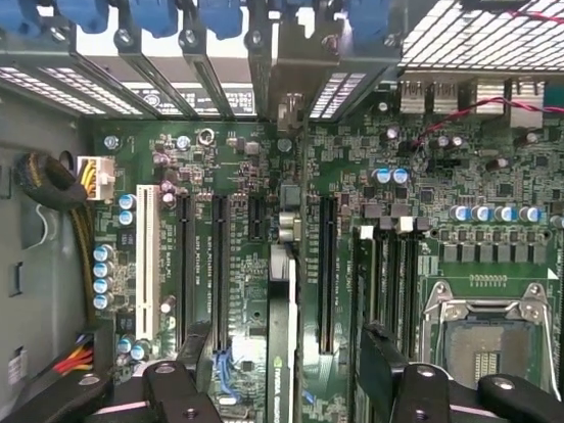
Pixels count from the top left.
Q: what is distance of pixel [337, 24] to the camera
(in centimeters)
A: 12.0 cm or so.
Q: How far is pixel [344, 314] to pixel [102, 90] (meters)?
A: It's about 0.172 m.
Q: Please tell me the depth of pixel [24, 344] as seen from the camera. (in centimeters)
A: 17.7 cm, roughly.
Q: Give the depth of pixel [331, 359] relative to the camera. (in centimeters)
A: Close to 23.6 cm.
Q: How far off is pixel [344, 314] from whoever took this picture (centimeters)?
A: It's about 23.5 cm away.
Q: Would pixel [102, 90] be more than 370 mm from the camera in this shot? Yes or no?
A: no
